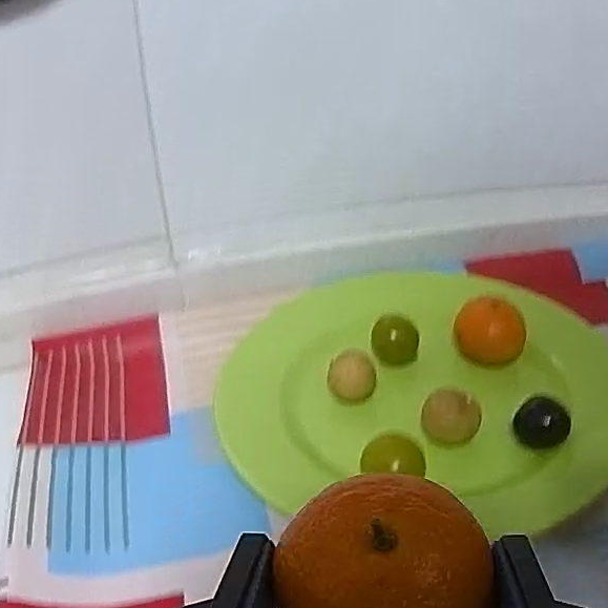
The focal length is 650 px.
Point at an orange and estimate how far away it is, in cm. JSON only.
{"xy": [380, 567], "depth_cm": 9.8}
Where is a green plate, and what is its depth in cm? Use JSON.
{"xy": [293, 439], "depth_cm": 31.2}
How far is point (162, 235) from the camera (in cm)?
38.0
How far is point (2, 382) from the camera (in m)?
0.37
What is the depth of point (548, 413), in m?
0.30
